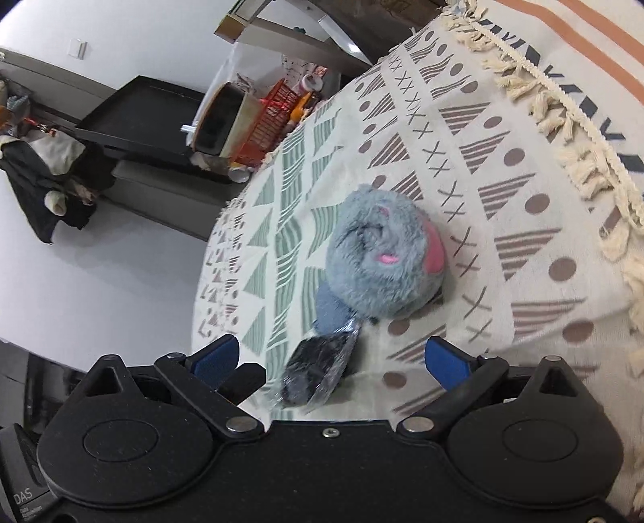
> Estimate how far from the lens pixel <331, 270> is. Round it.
19 centimeters.
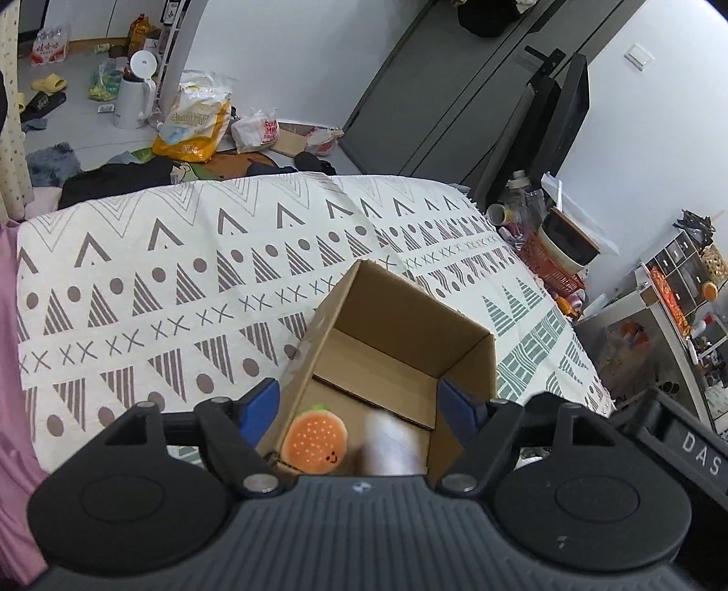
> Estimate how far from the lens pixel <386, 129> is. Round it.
143 centimeters.
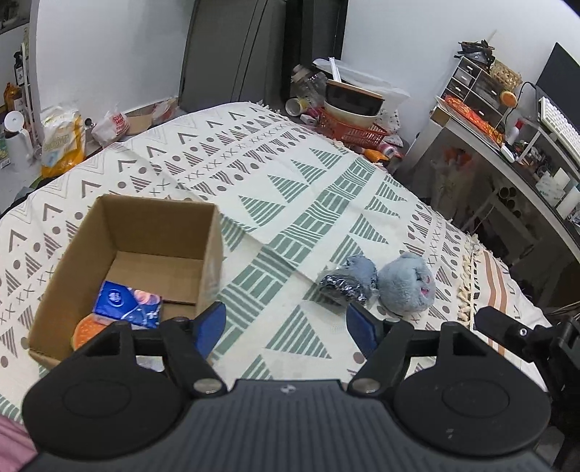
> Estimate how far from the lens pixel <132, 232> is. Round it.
30 centimeters.
